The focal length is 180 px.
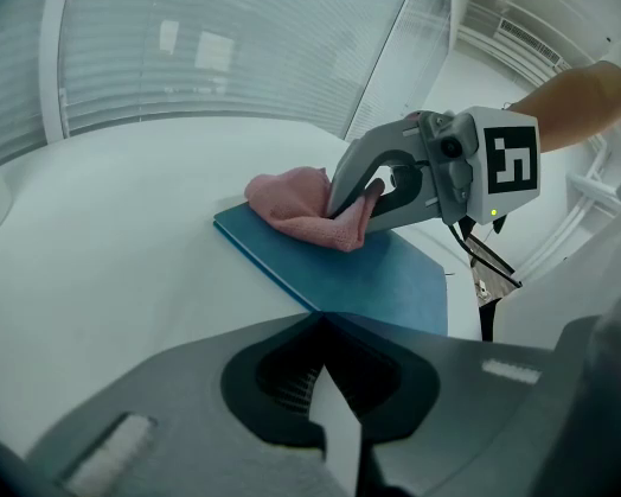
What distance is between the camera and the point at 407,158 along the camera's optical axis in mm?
129

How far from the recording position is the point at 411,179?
145 millimetres

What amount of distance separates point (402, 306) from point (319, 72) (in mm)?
717

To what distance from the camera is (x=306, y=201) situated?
149mm

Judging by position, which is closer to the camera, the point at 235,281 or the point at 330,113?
the point at 235,281

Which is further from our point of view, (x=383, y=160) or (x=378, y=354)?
(x=383, y=160)

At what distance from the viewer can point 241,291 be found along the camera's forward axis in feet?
0.378

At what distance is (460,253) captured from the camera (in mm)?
274

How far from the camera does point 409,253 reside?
0.656ft

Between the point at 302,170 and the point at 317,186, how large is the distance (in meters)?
0.020

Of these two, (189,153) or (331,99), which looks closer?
(189,153)

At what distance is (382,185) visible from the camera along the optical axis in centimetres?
15.7

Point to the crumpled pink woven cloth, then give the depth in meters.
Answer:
[294, 201], 0.144 meters

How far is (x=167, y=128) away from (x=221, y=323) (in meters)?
0.341

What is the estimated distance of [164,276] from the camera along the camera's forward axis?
100mm

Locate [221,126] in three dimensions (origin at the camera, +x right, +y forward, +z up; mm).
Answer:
(-186, 295, 243)

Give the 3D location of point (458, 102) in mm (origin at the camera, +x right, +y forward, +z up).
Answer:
(2272, 1698, 2180)

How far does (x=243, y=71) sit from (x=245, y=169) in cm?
33.0
